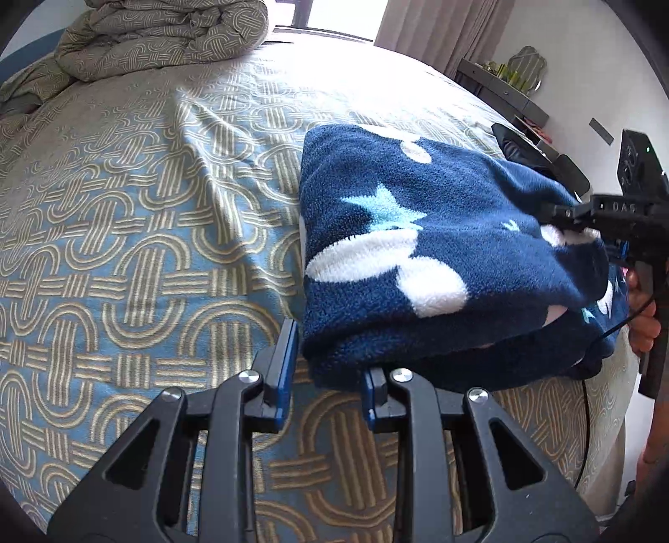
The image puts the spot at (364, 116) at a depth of 0.320 m.
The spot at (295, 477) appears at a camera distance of 0.096 m.
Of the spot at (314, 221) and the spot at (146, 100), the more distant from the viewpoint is the spot at (146, 100).
